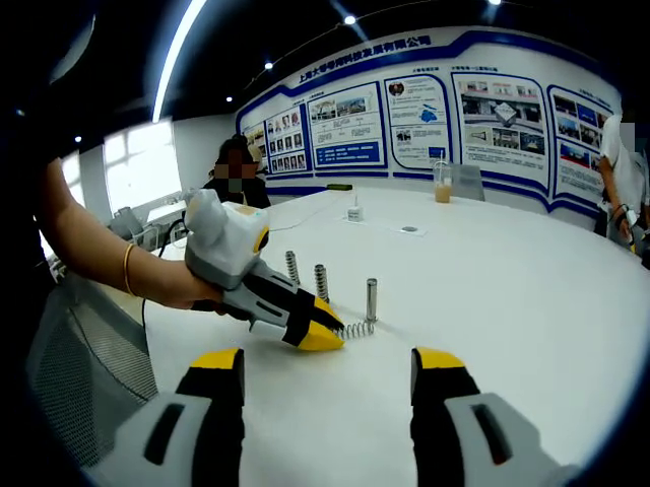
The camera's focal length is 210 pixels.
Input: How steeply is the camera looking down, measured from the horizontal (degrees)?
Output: 22°
